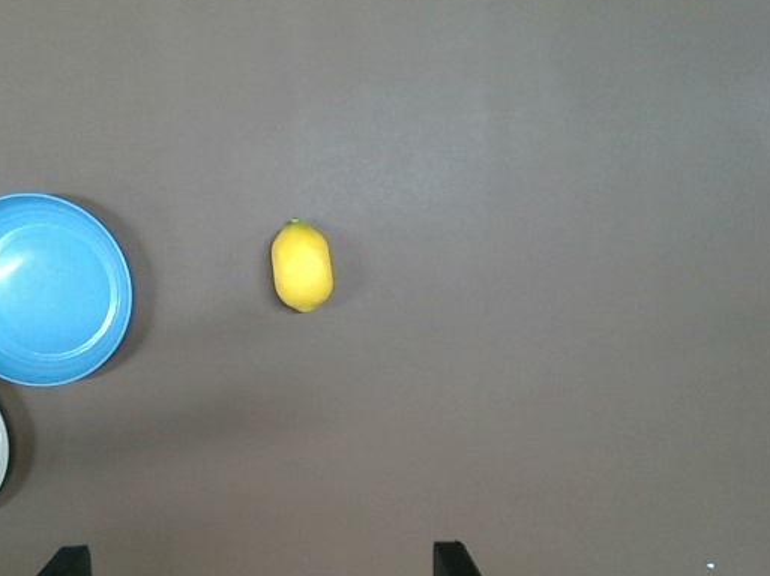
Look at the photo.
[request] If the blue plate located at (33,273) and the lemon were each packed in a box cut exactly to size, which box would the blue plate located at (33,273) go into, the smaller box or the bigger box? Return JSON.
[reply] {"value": "the bigger box"}
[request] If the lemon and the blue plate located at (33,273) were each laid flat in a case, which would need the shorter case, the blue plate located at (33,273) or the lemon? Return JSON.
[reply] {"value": "the lemon"}
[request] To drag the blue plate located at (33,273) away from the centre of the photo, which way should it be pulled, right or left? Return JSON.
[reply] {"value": "left"}
